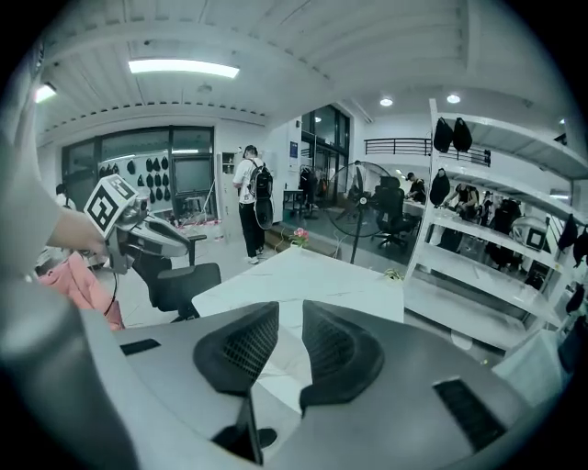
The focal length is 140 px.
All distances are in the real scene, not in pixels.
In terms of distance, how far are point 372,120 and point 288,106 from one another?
15.132 feet

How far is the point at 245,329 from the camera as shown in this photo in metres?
0.066

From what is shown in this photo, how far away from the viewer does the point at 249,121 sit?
2399 millimetres

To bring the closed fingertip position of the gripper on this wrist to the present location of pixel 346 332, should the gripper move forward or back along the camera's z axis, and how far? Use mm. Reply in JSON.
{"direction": "back", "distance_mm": 43}

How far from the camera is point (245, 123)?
8.048ft

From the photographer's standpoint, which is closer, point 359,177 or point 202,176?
point 359,177

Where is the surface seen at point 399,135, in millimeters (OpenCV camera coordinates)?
(4034, -3701, 3832)

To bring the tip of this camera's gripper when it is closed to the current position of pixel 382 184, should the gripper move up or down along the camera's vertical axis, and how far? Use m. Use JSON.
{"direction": "up", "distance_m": 0.733}

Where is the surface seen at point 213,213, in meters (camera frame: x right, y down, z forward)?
(-1.745, -0.436, 2.824)

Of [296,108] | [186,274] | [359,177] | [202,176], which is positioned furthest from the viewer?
[202,176]

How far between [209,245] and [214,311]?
2.373 m

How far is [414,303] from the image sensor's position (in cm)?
105.2

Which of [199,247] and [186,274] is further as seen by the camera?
[199,247]

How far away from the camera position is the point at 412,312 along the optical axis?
106.0 centimetres

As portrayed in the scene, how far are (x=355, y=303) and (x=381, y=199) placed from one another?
69.17 inches

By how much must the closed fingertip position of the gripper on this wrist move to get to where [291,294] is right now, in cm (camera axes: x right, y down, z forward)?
(0.4, 18.8, 41.4)

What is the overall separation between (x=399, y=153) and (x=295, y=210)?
4736mm

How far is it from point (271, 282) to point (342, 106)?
6085 mm

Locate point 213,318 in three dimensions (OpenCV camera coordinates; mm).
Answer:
(-47, 51, 68)

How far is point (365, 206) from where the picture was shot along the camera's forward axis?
131.3cm

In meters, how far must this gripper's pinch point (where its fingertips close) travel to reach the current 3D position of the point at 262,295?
0.454

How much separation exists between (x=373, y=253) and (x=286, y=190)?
2.510m

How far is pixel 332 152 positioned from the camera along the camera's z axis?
4478 millimetres

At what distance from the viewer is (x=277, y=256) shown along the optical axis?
0.799 m

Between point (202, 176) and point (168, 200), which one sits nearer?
point (168, 200)

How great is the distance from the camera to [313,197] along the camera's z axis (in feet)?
13.239

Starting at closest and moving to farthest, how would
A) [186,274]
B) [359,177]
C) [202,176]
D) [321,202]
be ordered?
[186,274], [359,177], [202,176], [321,202]
